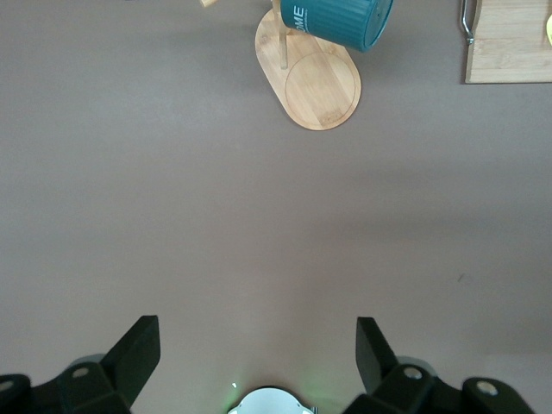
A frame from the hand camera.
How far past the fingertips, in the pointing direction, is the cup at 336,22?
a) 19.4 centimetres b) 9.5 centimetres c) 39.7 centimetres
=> a)
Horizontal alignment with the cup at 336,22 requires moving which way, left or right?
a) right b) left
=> a)
